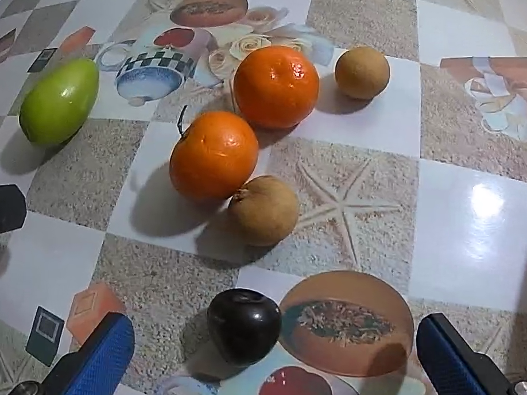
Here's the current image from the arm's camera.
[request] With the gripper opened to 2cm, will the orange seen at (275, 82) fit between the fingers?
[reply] No
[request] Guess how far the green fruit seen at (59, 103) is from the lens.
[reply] Approx. 14.9cm
